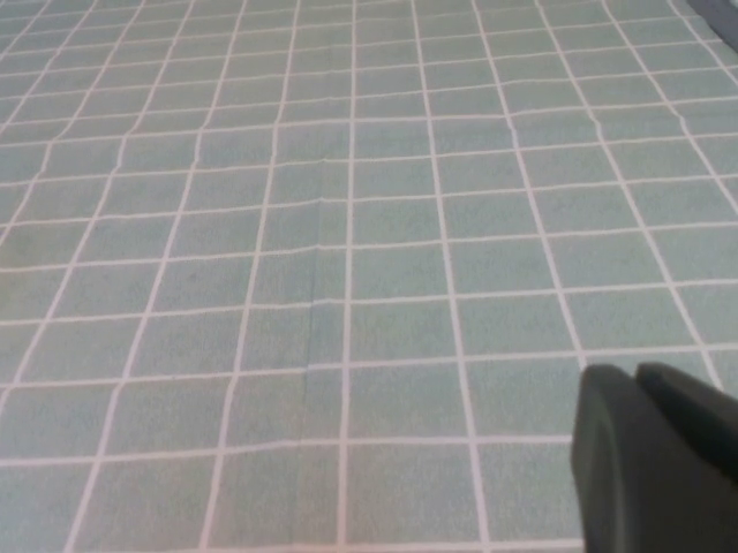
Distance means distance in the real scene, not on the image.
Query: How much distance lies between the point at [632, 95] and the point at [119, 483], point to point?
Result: roughly 37.8 centimeters
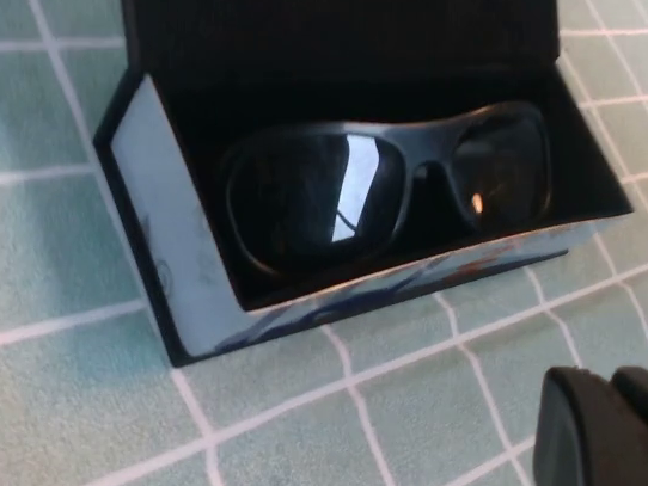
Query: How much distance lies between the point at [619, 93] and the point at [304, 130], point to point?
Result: roughly 20.8 centimeters
